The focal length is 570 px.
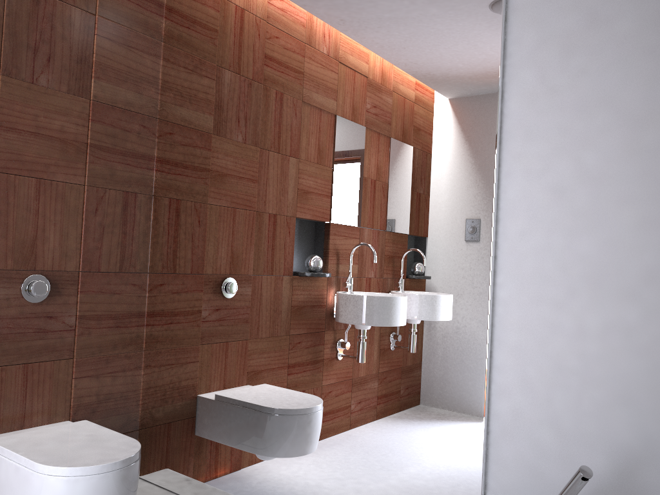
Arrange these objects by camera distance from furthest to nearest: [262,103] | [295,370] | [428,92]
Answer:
[262,103] > [295,370] > [428,92]

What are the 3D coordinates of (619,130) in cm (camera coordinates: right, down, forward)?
(68, -27, 134)

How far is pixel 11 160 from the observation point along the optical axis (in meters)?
1.90

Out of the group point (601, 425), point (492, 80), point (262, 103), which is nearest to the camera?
point (601, 425)

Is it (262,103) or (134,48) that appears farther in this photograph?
(134,48)

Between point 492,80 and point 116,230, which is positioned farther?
point 116,230

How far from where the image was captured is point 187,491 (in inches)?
83.7

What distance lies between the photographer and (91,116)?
2.11 m

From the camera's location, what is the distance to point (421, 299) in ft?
5.25

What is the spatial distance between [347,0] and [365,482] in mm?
1477

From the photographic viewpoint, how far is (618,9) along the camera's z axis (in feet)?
4.45

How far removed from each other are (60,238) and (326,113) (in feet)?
3.44

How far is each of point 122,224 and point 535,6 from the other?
1627 mm

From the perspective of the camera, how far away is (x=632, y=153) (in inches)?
52.1

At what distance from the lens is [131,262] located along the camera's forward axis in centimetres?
226

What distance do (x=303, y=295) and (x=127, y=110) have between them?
1.06 m

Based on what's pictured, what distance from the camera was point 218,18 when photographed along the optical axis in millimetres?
2165

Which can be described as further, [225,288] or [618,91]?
[225,288]

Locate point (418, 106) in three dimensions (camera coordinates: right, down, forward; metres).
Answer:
(0.25, -0.40, 1.64)

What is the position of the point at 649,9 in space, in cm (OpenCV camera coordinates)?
(74, -55, 132)

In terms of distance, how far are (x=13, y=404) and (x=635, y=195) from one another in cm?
198

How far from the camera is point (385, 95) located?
5.59 ft

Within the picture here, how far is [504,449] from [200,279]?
1.22 metres
